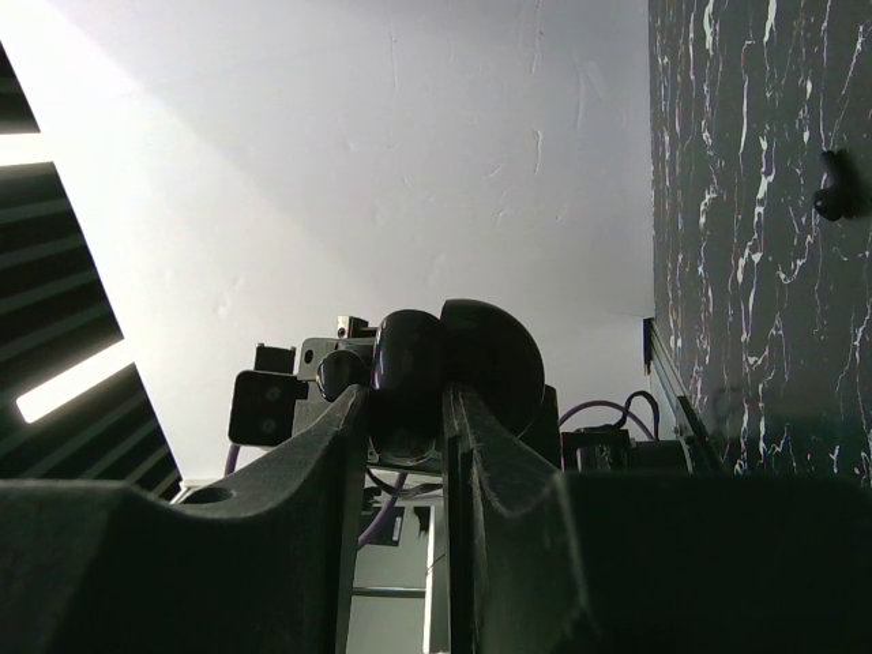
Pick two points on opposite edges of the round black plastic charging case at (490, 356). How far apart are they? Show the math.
Physical size ≈ 4.0 cm
Edges: (440, 317), (543, 398)
Size in pixels = √((543 - 440)² + (398 - 317)²) = 131 px
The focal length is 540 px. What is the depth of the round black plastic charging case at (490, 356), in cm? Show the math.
Depth = focal length × physical size / size in pixels = 540 × 4.0 / 131 = 16.5 cm
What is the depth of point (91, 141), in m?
0.845
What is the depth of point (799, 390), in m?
0.300
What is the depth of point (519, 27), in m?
0.681
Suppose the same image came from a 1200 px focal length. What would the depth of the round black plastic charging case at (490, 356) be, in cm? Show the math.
Depth = focal length × physical size / size in pixels = 1200 × 4.0 / 131 = 36.6 cm
